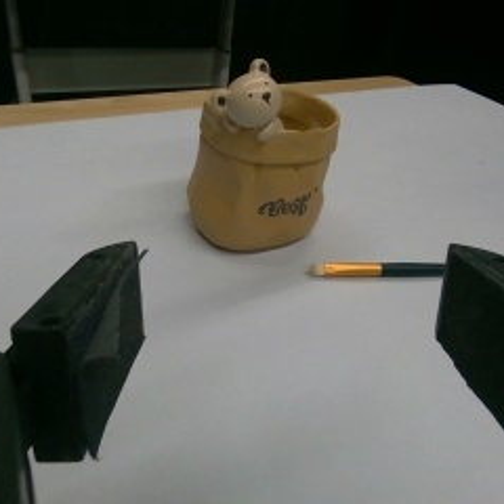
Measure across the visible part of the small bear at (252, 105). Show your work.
Physical size ≈ 3.1 cm
Endpoints: (239, 79), (268, 137)
Size in the image = √((268 - 239)² + (137 - 79)²) = 65 px
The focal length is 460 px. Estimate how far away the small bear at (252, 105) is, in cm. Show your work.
Depth = focal length × physical size / size in the image = 460 × 3.1 / 65 = 21.9 cm
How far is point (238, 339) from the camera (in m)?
0.219
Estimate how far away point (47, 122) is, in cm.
42.0
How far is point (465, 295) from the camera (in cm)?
8.9
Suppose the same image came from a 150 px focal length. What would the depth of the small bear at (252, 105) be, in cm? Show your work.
Depth = focal length × physical size / size in the image = 150 × 3.1 / 65 = 7.2 cm
